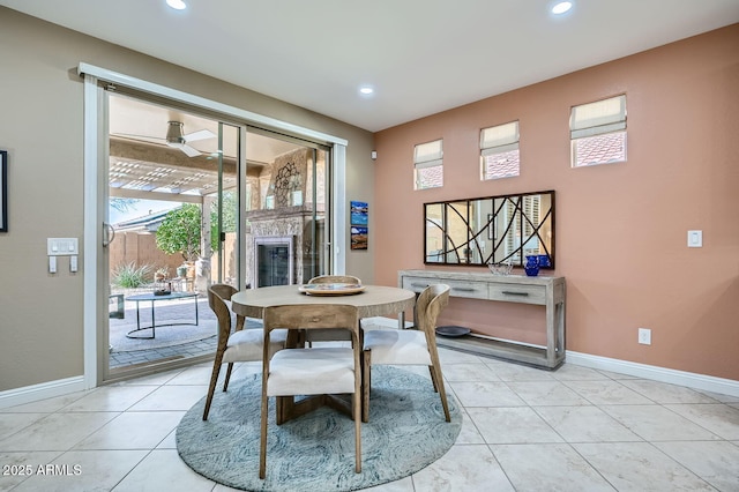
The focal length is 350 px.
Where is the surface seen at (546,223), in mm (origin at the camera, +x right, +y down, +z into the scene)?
(1719, -218, 3393)

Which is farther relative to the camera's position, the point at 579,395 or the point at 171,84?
the point at 171,84

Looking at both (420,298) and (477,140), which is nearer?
(420,298)

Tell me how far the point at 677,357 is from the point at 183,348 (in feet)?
14.4

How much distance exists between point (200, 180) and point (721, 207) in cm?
444

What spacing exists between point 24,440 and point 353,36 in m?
3.30

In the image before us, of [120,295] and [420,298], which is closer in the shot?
[420,298]

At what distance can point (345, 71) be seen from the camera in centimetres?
321

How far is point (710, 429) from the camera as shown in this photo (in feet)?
6.74

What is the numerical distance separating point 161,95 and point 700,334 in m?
4.73

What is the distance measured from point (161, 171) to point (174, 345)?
180 centimetres

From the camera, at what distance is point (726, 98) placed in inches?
101

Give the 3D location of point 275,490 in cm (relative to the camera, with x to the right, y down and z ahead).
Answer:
(-41, 107, 153)

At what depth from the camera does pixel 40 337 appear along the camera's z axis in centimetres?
247

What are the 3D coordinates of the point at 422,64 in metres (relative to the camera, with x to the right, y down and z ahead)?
(0.46, -1.60, 3.08)

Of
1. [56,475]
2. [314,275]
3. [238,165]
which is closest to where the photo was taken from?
[56,475]

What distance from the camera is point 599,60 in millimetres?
3031

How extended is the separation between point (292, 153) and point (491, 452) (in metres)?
3.66

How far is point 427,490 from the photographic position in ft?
5.05

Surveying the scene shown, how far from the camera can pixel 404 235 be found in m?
4.62

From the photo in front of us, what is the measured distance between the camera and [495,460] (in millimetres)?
1754

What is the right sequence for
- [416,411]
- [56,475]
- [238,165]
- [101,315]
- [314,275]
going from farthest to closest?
1. [314,275]
2. [238,165]
3. [101,315]
4. [416,411]
5. [56,475]

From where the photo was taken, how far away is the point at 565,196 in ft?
10.8
